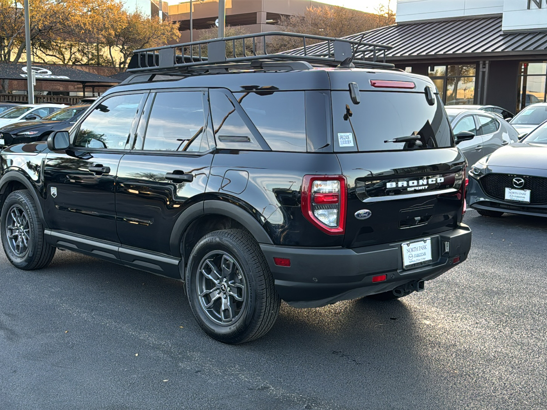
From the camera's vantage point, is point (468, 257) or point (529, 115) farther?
point (529, 115)

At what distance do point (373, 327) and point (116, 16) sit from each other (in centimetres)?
4391

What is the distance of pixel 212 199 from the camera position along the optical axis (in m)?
4.34

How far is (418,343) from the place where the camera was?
14.8 ft

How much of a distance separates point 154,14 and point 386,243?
6549 centimetres

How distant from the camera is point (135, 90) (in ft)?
17.2

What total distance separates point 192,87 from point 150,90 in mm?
504

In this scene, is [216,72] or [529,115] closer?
[216,72]

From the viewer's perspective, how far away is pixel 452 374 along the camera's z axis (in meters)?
3.98

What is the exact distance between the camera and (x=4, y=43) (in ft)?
137

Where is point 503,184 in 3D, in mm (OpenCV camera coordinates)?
(3075, -271, 8648)

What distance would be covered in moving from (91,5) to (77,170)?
132 feet

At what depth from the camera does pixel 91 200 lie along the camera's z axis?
17.5 feet

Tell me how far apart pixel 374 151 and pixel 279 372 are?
5.06ft

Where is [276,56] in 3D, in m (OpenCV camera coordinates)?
(0.02, -1.03, 4.39)

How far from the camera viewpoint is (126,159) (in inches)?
198

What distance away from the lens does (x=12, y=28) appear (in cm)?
3951

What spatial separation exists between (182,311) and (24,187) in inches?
96.3

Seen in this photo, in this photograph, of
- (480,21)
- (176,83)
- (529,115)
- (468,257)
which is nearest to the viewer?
(176,83)

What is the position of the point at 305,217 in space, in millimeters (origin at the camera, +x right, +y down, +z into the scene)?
(193, 74, 3897)

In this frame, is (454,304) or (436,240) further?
(454,304)

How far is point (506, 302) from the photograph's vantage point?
17.9ft

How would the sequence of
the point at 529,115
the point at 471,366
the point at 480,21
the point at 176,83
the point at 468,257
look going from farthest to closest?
the point at 480,21 > the point at 529,115 > the point at 468,257 > the point at 176,83 > the point at 471,366
